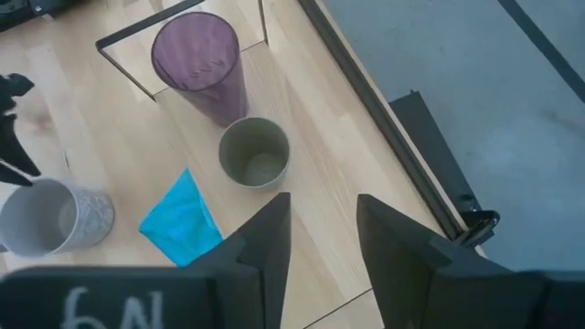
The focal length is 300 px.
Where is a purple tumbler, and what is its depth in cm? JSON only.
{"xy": [196, 46], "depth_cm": 34.1}
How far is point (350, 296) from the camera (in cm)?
39.5
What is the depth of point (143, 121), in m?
0.501
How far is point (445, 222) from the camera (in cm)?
44.3
